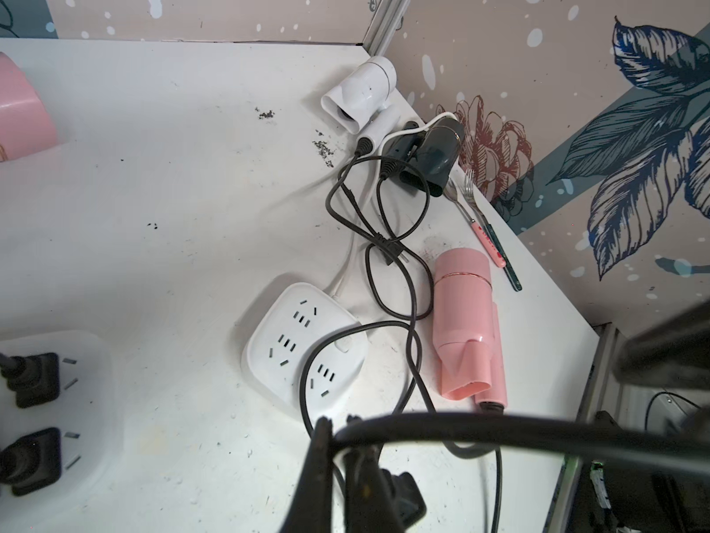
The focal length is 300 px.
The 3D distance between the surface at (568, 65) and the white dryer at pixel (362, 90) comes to 12.8in.
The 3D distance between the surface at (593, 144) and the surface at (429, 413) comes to 23.8in.
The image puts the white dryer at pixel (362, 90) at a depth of 17.3in.
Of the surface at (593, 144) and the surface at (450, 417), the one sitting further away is the surface at (593, 144).
